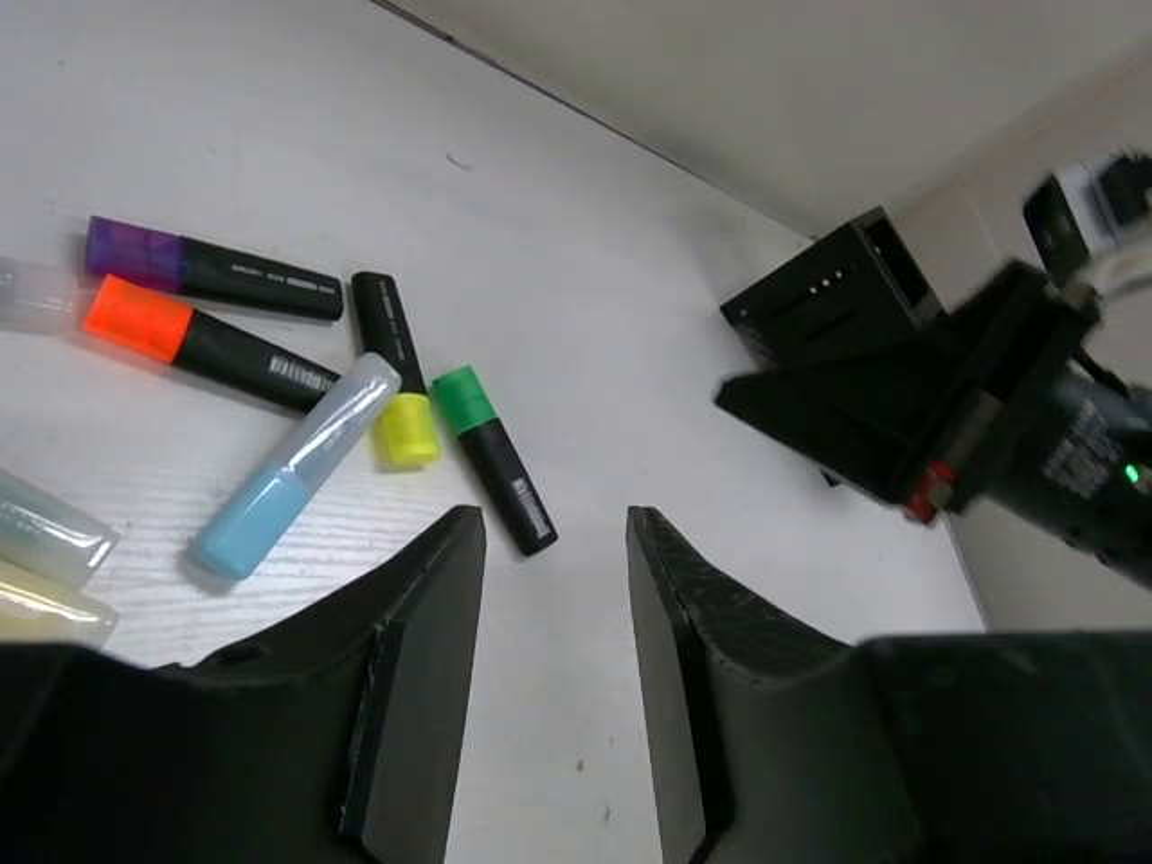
Question: How much jaw opening does the orange marker at pixel (146, 323) require? Answer in centimeters.
Answer: 2.4

Question: From this photo, how wide is the purple marker at pixel (153, 260)? Answer in centimeters.
Answer: 2.4

Question: How far is the yellow-capped highlighter at pixel (405, 436) from where the picture was taken? Answer in centimeters.
Answer: 33.2

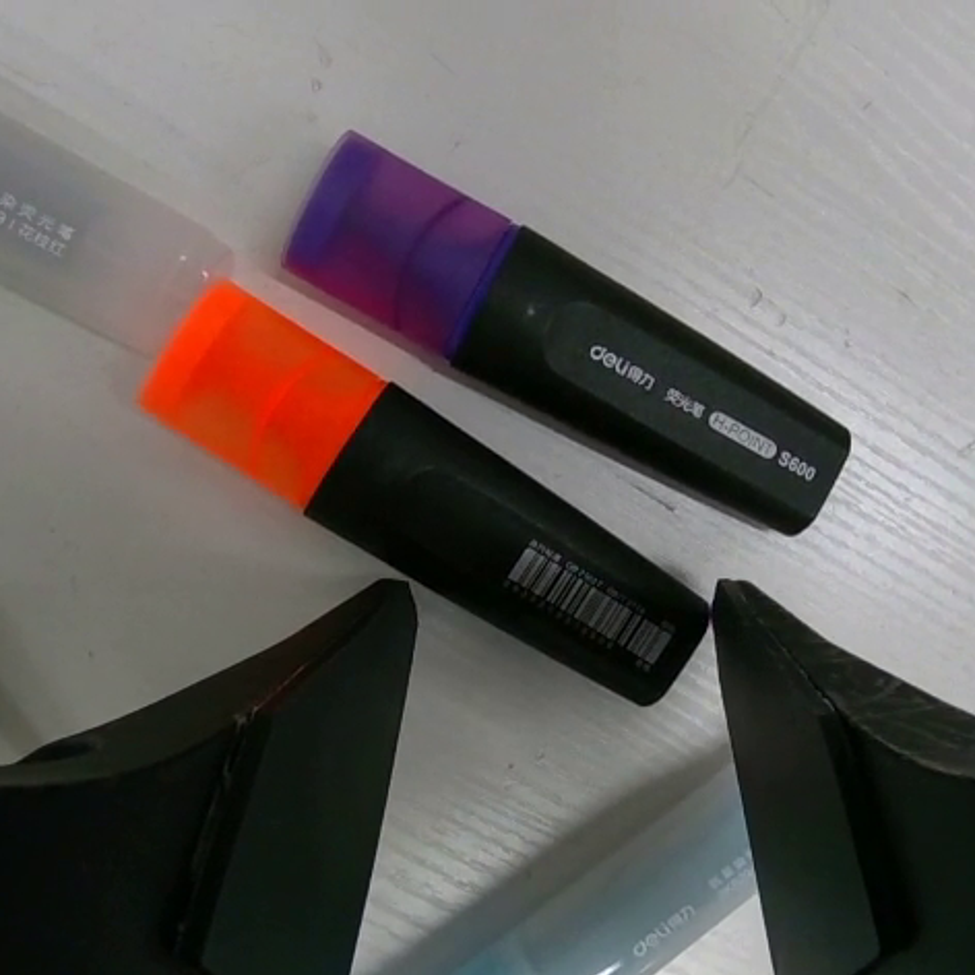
Question: How much jaw opening does the purple cap at pixel (405, 248) require? Answer in centimeters.
Answer: 3.1

Question: From this photo, how wide is the orange-capped highlighter at pixel (259, 391)? Answer in centimeters.
Answer: 2.5

Question: How far is the orange-capped highlighter at pixel (259, 391) from where the picture was taken? Answer in centimeters.
Answer: 12.9

